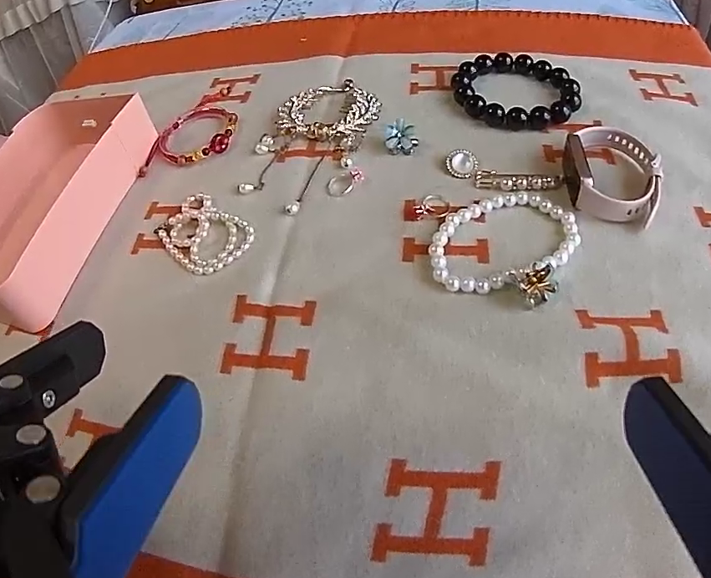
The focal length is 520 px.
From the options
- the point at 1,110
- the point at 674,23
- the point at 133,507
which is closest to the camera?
the point at 133,507

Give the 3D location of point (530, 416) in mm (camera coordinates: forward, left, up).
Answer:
(208, -74, -57)

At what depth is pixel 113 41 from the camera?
0.518 meters

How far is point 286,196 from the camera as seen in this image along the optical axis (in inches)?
12.18

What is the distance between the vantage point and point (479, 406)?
21.5cm

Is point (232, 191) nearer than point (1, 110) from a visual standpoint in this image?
Yes

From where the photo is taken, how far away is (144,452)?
0.090 meters

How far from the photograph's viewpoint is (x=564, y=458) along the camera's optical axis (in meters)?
0.195

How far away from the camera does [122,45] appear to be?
0.505 m

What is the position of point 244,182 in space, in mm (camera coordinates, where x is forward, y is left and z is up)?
(323, 73, 68)

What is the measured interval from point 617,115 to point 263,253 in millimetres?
252

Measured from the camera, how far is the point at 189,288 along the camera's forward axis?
0.282m

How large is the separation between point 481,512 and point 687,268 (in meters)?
0.166

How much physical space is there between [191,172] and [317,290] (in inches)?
5.73

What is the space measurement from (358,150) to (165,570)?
0.267 metres

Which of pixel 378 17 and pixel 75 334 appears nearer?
pixel 75 334

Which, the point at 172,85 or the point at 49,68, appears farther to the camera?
the point at 49,68

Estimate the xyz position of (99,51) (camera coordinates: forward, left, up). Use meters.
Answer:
(0.505, 0.312, 0.268)

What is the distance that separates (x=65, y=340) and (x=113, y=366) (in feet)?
0.438

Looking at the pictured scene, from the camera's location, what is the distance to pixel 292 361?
0.802 ft

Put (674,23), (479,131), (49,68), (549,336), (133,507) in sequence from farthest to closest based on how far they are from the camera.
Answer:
(49,68)
(674,23)
(479,131)
(549,336)
(133,507)

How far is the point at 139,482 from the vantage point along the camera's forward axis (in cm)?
8.7

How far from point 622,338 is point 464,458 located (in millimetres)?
94
